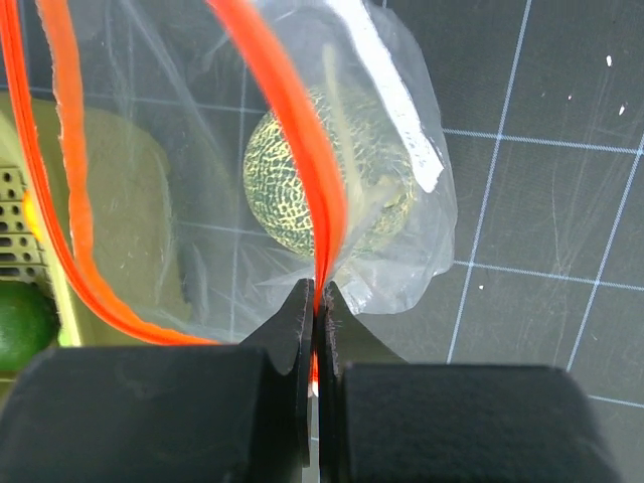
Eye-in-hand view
For this image, is the camera closer to the surface at 180,291 or not, when compared with the surface at 564,23? Write 1 for yes and 0 for no. 0
What's the camera depth reading for the surface at 248,314 (centimetres)? Just the number. 39.6
Estimate the camera's range to the surface at 431,60. Measure in centimetres. Just the number. 30.5
Judging from the image, how far is the surface at 248,314 from the surface at 170,84 (centimetres)? Just the number. 22.7
